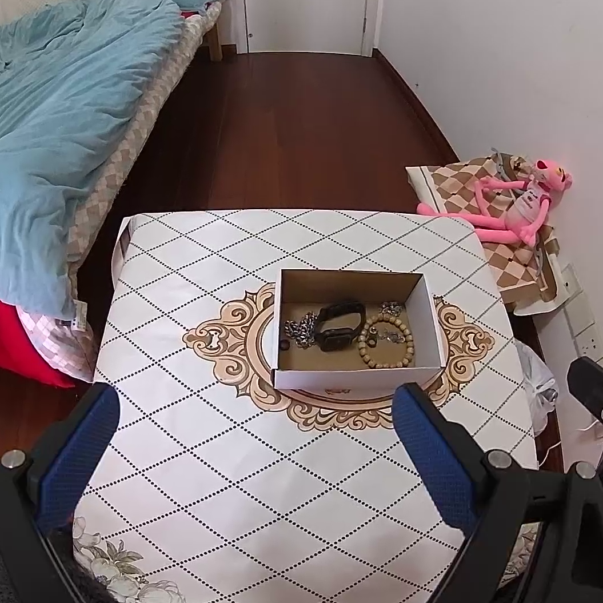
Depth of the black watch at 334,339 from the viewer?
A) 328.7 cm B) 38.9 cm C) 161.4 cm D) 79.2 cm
B
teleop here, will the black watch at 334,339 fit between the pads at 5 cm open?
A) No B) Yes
A
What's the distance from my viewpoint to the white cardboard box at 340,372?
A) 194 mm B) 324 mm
B
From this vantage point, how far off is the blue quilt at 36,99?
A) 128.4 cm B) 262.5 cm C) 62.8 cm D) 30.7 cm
C
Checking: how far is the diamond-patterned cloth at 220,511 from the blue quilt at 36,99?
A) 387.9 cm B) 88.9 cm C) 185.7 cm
B
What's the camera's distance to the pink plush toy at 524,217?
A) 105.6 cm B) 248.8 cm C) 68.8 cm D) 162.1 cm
C
